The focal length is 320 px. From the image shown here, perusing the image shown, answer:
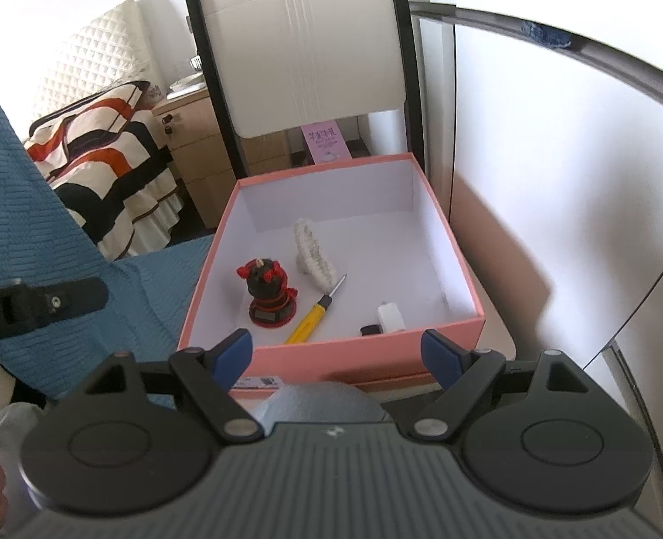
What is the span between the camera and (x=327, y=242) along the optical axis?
54.8 cm

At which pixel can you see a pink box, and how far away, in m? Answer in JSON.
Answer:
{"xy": [366, 342], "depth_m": 0.280}

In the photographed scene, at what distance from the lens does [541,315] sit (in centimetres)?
34.4

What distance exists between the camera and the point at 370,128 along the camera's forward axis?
1.210 m

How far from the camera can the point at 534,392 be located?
0.061m

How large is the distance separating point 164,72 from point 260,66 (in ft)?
3.683

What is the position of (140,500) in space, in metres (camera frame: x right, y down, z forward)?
(-0.031, 0.038, 0.036)

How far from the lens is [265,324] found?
1.448 ft

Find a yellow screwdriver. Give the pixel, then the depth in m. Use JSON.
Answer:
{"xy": [307, 321], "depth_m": 0.427}

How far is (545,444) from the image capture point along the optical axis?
0.045 m

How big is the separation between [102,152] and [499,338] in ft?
3.536

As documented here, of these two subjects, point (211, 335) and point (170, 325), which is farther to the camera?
point (170, 325)

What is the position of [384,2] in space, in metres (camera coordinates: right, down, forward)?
(0.077, -0.393, 0.352)

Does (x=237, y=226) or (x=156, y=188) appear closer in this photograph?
(x=237, y=226)

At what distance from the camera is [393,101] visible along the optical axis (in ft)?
1.532

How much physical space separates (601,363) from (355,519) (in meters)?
0.342

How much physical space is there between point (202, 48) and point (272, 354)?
0.438 meters

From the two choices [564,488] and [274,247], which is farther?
[274,247]

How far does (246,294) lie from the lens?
0.488 meters
